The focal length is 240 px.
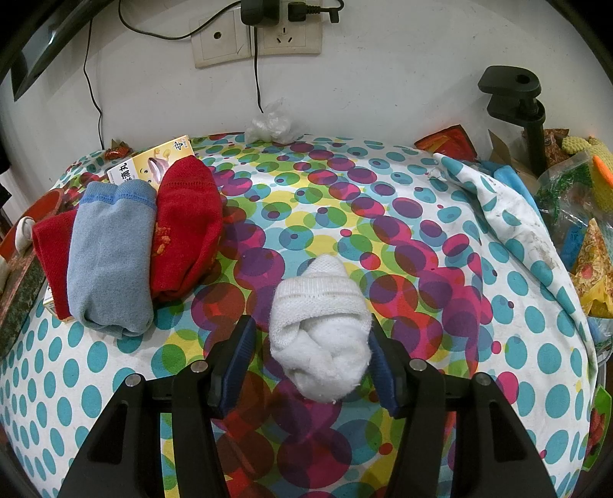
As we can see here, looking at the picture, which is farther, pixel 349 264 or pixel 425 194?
pixel 425 194

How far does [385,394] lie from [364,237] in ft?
0.38

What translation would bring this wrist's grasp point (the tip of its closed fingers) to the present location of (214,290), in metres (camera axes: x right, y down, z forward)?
(-0.059, -0.017, 0.012)

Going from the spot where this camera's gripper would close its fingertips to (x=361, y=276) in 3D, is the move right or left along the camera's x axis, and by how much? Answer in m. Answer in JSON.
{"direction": "right", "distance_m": 0.034}

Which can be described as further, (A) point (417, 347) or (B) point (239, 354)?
(A) point (417, 347)

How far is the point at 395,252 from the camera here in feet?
0.52

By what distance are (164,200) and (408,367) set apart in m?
0.16

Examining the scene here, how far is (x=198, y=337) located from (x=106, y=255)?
0.230 ft

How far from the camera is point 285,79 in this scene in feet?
0.76

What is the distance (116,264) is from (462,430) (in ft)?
0.55

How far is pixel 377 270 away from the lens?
0.15 m

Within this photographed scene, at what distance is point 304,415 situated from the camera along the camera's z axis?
3.76 inches

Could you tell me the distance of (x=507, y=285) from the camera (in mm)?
134

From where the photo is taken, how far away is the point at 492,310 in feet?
0.40

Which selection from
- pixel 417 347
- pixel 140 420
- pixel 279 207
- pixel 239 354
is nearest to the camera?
pixel 140 420

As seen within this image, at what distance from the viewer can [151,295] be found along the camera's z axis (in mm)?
114

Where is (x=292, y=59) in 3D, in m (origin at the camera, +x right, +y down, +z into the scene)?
(-0.017, -0.241, 0.208)

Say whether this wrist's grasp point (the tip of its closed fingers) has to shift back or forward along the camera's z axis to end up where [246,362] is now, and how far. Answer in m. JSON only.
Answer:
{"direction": "back", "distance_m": 0.037}

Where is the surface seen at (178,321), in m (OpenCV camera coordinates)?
(-0.079, 0.039, 0.127)

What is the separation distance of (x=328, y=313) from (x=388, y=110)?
27.7cm

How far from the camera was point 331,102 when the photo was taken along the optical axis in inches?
9.77

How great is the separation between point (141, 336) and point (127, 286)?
0.04 meters

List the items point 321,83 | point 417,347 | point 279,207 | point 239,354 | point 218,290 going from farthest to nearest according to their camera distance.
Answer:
point 321,83 > point 279,207 > point 218,290 > point 417,347 > point 239,354

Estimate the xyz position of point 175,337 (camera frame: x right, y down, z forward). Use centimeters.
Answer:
(-7.8, 4.7, 12.0)

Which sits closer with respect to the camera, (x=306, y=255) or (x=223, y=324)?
(x=223, y=324)

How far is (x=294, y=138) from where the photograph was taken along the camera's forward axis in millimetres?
265

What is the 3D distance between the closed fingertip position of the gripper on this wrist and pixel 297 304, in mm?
41
